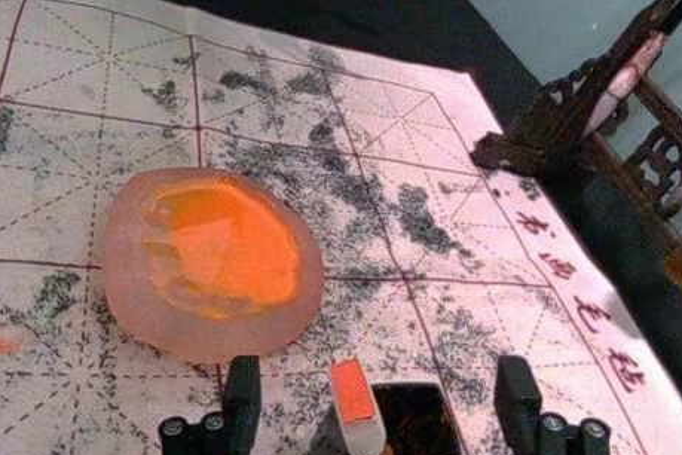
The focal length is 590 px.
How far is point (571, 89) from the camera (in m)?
0.387
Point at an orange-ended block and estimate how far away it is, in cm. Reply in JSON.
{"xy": [357, 405], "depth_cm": 15.6}
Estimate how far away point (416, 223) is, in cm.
33.9
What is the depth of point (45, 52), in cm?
32.3
